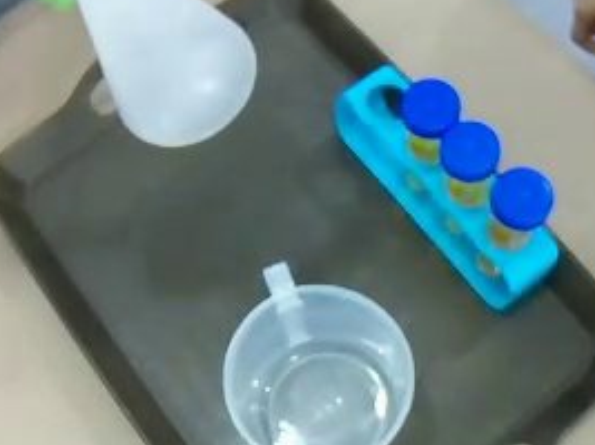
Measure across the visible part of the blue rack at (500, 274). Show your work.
Physical size: about 17.2 cm
Edges: (351, 88), (534, 286)
Size in the image = sqrt((534 - 351)^2 + (286 - 88)^2) = 270 px
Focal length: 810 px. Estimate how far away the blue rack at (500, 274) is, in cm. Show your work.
Depth = focal length * physical size / size in the image = 810 * 17.2 / 270 = 51.6 cm
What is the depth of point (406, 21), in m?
0.60
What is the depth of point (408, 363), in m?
0.40
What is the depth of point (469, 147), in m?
0.43
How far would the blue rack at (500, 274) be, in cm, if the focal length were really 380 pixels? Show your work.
Depth = focal length * physical size / size in the image = 380 * 17.2 / 270 = 24.2 cm
